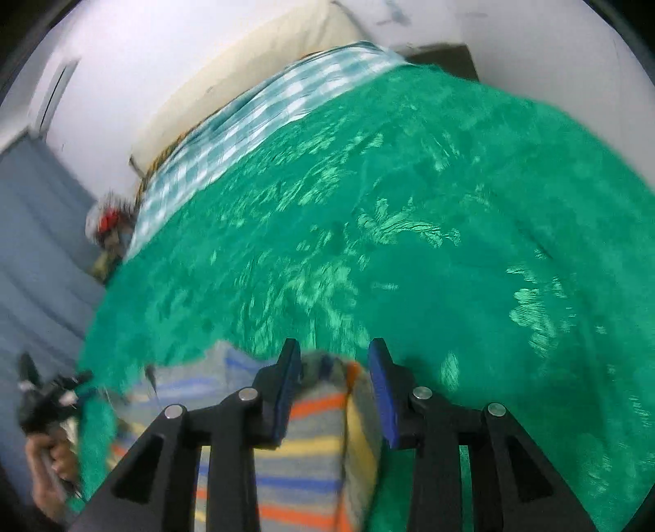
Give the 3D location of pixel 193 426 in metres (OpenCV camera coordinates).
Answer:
(-0.045, 0.048, 0.063)

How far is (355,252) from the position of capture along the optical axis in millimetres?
216

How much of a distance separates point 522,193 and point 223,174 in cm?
82.1

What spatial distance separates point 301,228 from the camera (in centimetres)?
28.0

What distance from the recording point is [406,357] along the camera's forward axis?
0.146 m

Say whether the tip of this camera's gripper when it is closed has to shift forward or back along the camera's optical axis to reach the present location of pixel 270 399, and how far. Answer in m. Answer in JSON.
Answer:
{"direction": "back", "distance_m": 0.053}

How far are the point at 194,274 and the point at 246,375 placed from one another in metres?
0.265

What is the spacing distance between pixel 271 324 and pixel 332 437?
0.378 ft

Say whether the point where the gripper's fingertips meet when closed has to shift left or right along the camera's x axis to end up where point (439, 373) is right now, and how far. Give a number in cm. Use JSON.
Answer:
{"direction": "right", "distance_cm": 6.1}

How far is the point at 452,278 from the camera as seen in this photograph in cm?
16.1

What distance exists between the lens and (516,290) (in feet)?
0.426

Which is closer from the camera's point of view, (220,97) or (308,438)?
(308,438)

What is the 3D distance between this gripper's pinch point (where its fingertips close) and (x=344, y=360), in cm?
3.8

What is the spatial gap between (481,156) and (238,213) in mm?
384

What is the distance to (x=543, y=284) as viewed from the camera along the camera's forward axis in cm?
12.0

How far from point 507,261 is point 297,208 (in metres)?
0.248

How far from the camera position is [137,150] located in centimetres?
118.6

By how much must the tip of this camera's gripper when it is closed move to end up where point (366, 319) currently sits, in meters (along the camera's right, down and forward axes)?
(0.023, -0.008, 0.046)

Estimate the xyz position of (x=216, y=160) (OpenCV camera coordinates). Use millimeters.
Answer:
(-492, -506, 907)

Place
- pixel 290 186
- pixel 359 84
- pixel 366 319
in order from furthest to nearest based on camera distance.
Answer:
pixel 359 84 → pixel 290 186 → pixel 366 319

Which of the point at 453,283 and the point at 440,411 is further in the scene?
the point at 453,283

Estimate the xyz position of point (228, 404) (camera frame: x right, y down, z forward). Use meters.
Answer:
(-0.034, 0.040, 0.069)

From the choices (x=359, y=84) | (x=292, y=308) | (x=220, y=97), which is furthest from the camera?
(x=220, y=97)

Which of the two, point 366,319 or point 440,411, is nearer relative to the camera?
point 440,411

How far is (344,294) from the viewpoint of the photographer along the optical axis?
0.196 meters

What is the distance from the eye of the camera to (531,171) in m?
0.159

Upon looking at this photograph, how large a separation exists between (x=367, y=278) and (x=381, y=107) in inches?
15.09
